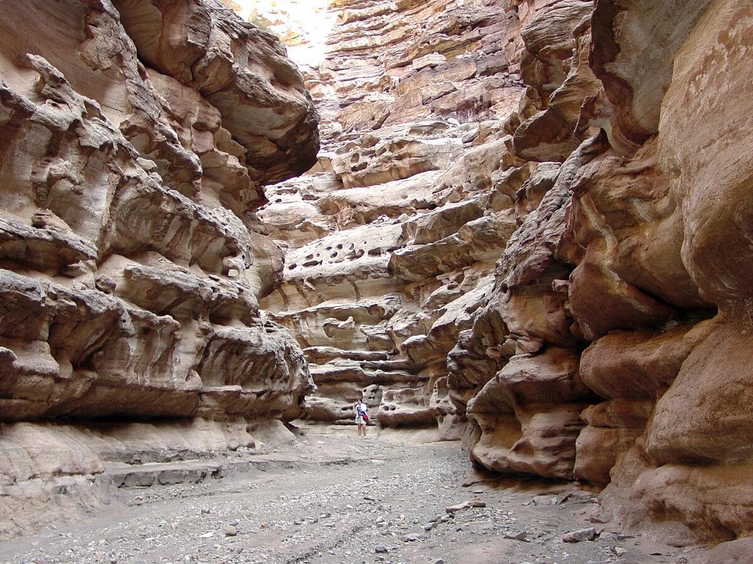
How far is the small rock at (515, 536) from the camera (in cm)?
583.2
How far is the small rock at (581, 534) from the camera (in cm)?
549.2
